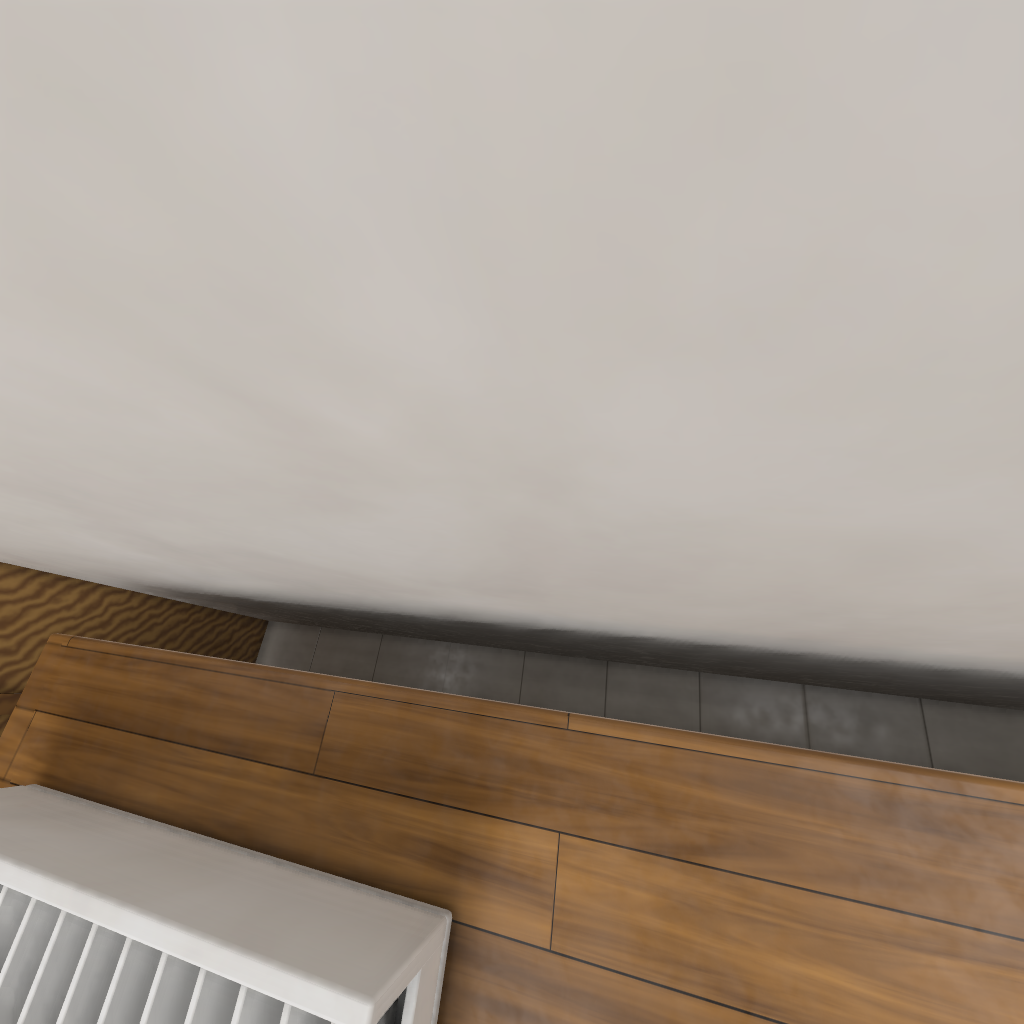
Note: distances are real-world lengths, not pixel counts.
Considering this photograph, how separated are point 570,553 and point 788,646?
558 mm

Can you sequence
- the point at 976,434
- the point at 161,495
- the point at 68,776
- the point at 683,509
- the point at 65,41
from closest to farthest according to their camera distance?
the point at 65,41 → the point at 976,434 → the point at 683,509 → the point at 161,495 → the point at 68,776

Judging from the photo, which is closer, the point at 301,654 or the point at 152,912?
the point at 152,912

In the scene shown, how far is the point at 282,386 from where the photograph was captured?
215 mm

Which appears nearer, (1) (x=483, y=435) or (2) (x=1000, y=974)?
(1) (x=483, y=435)

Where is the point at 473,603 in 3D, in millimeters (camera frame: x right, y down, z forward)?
(-66, 156, 760)

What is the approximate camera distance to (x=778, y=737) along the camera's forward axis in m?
1.36

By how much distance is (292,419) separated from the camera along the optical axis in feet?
0.80

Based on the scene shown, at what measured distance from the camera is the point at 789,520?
0.923 feet

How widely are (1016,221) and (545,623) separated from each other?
822mm

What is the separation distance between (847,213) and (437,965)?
88.1 centimetres

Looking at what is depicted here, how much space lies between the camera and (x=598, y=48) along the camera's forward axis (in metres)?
0.09

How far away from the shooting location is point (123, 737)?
92.6cm

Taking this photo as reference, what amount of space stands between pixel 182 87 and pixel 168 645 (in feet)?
6.34

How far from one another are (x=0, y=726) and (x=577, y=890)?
1.52m

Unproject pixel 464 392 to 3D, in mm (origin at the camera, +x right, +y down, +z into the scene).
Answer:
(-21, -54, 200)

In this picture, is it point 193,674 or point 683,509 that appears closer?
point 683,509

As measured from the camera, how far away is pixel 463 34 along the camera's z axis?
0.09 m

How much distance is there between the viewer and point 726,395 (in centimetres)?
17.9

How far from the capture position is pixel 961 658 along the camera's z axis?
25.18 inches

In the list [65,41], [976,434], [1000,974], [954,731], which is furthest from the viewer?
[954,731]

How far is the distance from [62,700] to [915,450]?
1506mm

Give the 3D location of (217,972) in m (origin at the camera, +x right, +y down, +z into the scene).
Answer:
(-0.335, 0.524, 0.507)
